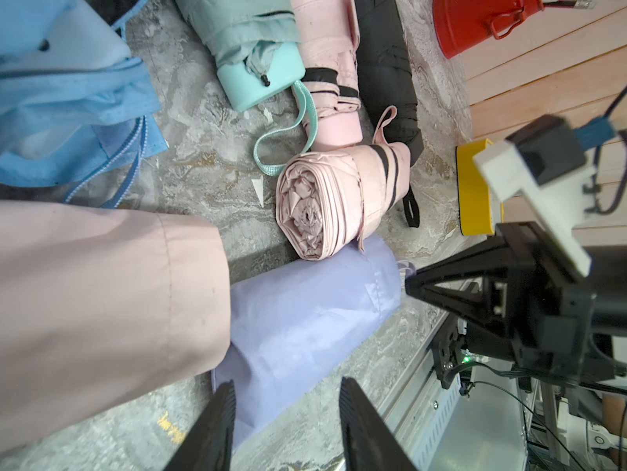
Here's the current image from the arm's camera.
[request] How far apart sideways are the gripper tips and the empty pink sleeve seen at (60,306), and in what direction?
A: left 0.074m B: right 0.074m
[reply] A
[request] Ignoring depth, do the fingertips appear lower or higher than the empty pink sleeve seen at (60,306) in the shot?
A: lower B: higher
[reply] A
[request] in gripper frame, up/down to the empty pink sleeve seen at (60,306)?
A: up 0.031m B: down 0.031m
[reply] A
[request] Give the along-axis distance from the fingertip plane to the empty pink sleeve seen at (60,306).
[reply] 0.006m
